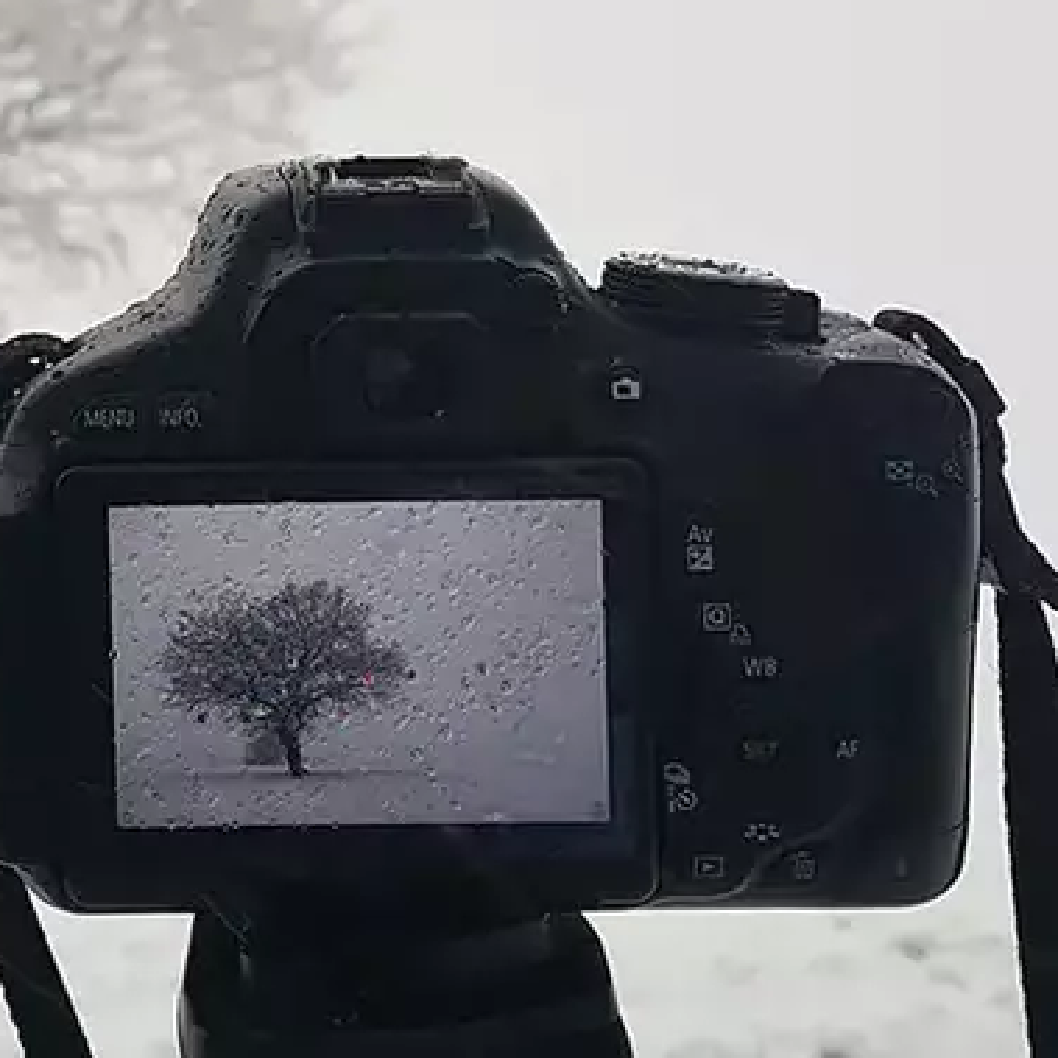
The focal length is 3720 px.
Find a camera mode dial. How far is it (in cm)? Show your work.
Pixel: (699, 294)
Endpoints: (601, 277), (791, 308)
Span in the image = sqrt((791 - 601)^2 + (308 - 277)^2) = 193 px
Physical span ≈ 2.6 cm
Distance = focal length * physical span / span in the image = 3720 * 2.6 / 193 = 50.1 cm
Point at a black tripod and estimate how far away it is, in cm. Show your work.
Pixel: (397, 989)
Endpoints: (185, 989), (609, 989)
Span in the image = 609 - 185 = 424 px
Physical span ≈ 5.7 cm
Distance = focal length * physical span / span in the image = 3720 * 5.7 / 424 = 50.0 cm
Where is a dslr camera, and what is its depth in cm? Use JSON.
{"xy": [475, 576], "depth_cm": 48.5}
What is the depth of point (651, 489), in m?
0.488
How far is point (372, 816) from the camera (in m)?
0.486
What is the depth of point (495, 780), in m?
0.486
